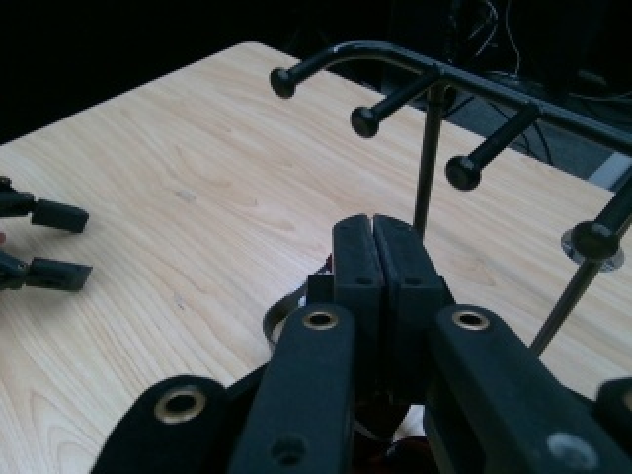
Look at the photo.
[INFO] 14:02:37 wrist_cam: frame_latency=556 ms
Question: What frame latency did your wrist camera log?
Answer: The logged frame latency was 556 ms.

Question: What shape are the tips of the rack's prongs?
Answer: The prongs end in round, knob-like tips.

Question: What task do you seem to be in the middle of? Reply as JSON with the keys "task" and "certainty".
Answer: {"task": "possibly hanging something on the rack or taking something off it", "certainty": "low"}

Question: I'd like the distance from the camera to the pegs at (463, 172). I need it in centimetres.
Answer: The depth is 13.7cm.

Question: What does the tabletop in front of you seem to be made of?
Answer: It seems to be made of light-coloured wood, or a wood-look laminate.

